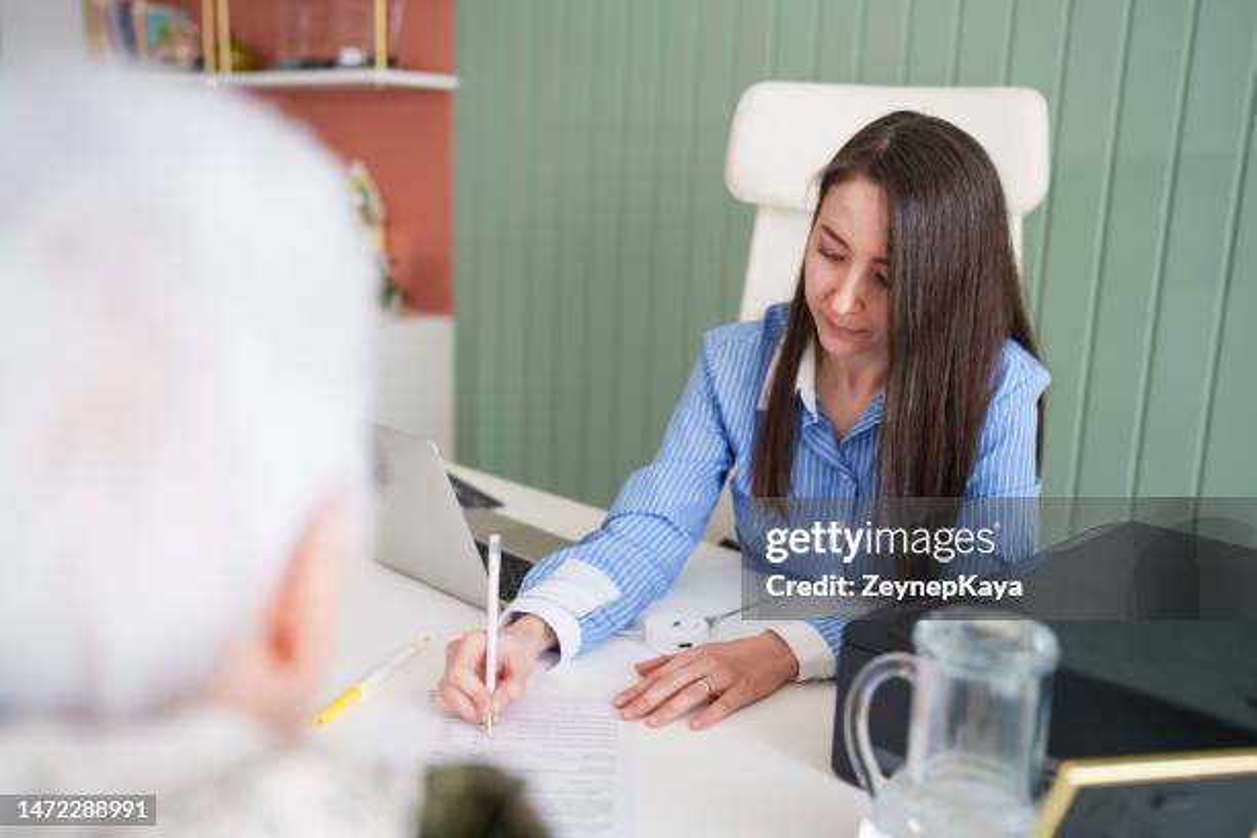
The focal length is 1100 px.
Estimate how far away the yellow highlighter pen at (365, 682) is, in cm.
99.4
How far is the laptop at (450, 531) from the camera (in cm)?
119.7
